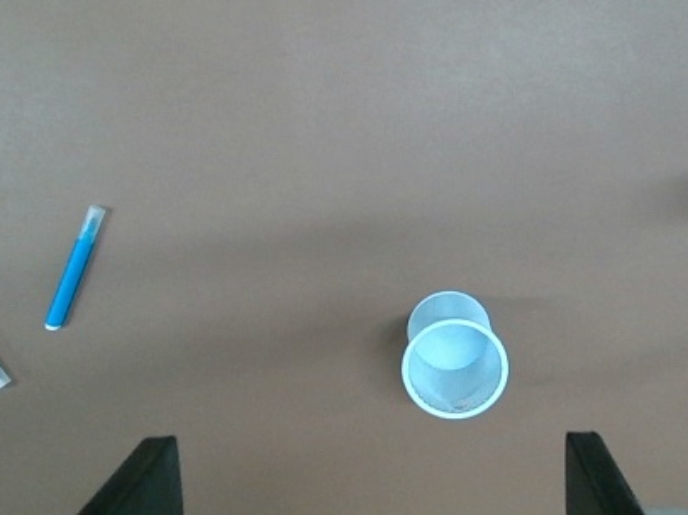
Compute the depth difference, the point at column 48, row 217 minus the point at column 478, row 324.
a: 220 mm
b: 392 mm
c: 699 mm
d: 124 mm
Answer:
d
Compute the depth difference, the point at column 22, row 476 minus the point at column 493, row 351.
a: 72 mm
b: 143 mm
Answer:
b
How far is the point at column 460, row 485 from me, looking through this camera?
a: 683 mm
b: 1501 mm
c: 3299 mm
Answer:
a
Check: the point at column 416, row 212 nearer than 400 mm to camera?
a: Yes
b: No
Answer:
b
